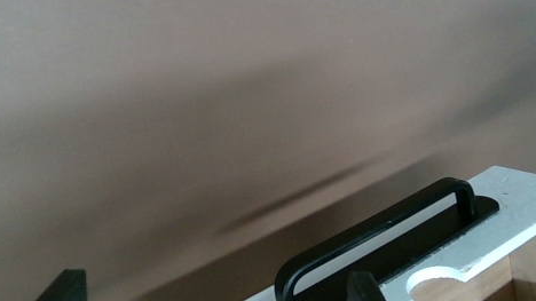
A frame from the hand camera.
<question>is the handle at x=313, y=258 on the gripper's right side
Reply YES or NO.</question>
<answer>YES</answer>
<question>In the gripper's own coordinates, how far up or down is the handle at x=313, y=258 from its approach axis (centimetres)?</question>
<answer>down by 4.0 centimetres</answer>
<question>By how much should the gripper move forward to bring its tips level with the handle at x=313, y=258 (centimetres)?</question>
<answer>11.5 centimetres</answer>
